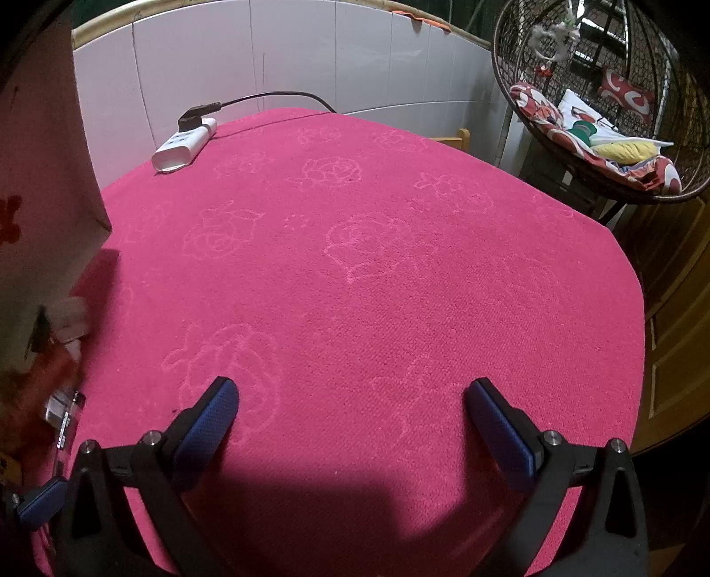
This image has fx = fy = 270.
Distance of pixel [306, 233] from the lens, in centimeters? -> 17.3 cm
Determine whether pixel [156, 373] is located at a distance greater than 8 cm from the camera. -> Yes
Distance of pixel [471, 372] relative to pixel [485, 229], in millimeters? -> 113 mm
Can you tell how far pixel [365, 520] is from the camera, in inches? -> 3.2 in
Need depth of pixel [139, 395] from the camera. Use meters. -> 0.104 m
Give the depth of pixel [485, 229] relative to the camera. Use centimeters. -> 17.9 cm
